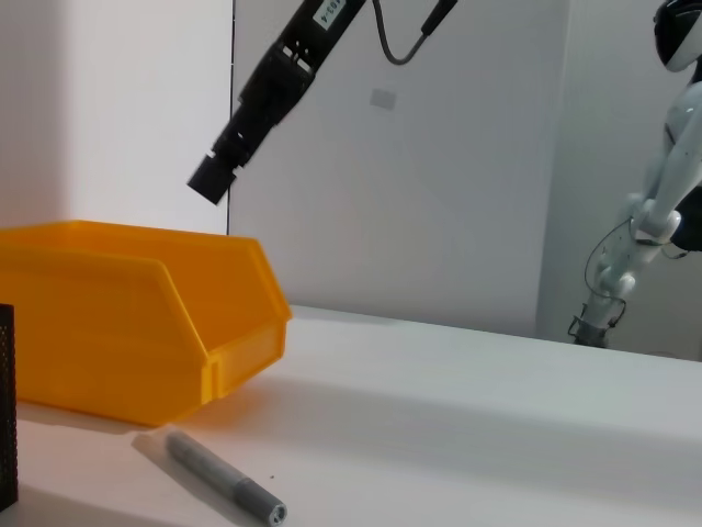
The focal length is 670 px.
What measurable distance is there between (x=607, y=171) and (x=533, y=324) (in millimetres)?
1544

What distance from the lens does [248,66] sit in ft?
2.758

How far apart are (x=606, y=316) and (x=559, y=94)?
1316 millimetres

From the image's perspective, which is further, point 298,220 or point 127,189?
point 298,220

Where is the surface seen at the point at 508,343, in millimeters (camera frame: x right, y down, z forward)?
(179, 84, 727)

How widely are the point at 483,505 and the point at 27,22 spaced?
489mm

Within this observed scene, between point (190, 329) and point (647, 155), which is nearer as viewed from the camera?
point (190, 329)

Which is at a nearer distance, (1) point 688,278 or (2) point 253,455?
(2) point 253,455

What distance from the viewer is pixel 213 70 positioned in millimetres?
806

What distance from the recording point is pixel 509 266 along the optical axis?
797 millimetres

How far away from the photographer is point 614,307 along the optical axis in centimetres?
190.8

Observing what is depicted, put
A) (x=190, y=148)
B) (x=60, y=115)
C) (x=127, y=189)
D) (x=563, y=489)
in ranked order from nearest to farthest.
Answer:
1. (x=563, y=489)
2. (x=60, y=115)
3. (x=127, y=189)
4. (x=190, y=148)

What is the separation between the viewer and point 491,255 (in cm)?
80.1

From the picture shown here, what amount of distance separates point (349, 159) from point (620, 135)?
1.606 m

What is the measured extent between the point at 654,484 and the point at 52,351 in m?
0.409

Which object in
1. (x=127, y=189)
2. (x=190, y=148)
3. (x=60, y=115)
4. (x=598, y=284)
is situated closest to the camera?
(x=60, y=115)

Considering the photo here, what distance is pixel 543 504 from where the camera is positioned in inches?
15.42

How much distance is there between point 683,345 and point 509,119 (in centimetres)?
163.5

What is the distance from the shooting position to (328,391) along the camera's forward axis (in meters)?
0.551

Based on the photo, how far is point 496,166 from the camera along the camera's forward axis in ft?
2.576

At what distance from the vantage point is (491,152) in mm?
784

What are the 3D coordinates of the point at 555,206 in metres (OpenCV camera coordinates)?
(0.703, -0.196, 2.227)

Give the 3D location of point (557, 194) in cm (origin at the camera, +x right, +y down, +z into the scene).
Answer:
(70.8, -23.5, 222.0)
